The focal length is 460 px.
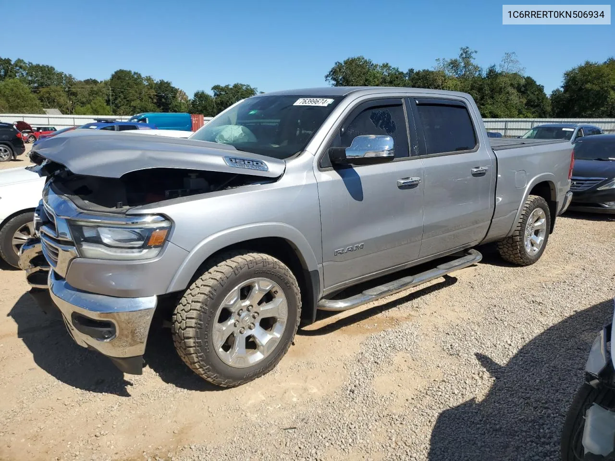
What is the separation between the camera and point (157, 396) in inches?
117

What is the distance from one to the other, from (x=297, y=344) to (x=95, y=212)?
183cm

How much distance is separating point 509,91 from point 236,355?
48.1 m

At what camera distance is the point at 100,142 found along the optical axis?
270 cm

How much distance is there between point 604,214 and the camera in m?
8.80

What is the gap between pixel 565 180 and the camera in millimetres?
5605

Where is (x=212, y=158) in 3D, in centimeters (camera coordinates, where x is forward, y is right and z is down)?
(274, -57, -43)

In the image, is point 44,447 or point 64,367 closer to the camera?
point 44,447

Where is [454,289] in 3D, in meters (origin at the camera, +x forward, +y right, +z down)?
(4.73, 1.52, 0.61)

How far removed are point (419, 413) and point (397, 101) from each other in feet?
8.01

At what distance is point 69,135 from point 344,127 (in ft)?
6.20

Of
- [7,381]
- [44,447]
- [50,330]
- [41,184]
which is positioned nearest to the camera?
[44,447]

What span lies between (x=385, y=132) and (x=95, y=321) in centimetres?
251

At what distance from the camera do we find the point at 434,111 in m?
4.17

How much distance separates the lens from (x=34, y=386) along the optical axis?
305cm

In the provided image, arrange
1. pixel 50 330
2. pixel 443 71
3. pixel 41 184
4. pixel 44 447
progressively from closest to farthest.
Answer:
1. pixel 44 447
2. pixel 50 330
3. pixel 41 184
4. pixel 443 71

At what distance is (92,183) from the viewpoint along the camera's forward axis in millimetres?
3068

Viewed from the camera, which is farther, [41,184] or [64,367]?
[41,184]

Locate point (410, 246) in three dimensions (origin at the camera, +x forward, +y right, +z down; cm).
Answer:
(386, 87, 13)

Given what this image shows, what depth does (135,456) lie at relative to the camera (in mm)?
2471

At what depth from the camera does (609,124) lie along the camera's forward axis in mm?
26984

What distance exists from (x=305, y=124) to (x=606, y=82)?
5457cm

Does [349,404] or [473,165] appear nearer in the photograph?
[349,404]
